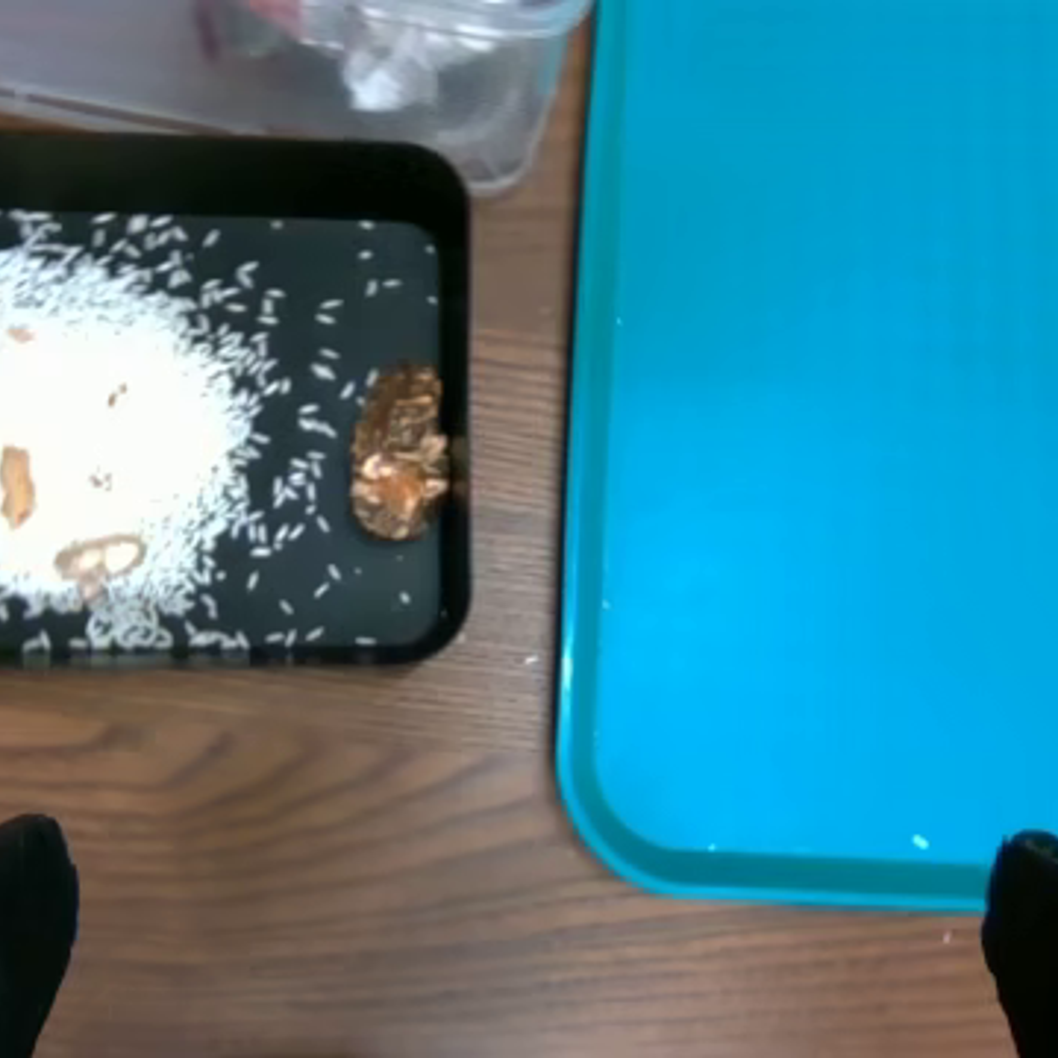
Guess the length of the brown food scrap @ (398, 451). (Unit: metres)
about 0.060 m

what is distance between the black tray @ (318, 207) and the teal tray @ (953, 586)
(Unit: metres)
about 0.284 m

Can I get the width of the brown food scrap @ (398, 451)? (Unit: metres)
about 0.033 m

